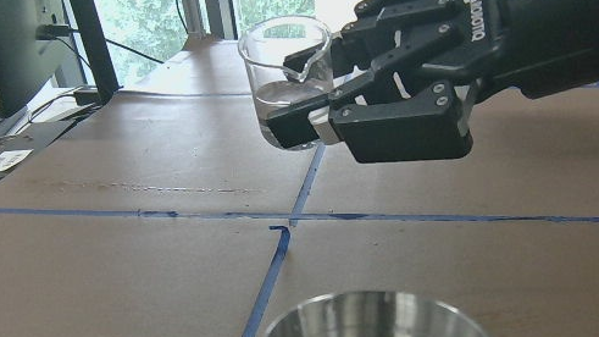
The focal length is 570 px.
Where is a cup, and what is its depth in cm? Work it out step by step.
Position in the image: (279, 86)
Endpoints: (251, 89), (330, 68)
Size in the image = sqrt((330 - 251)**2 + (89 - 68)**2) = 82 px
Physical size ~ 4.1 cm
Distance from the camera = focal length * physical size / size in the image = 570 * 4.1 / 82 = 28.5 cm
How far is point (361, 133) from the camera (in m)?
0.252
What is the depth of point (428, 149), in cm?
24.4
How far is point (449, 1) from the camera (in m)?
0.255
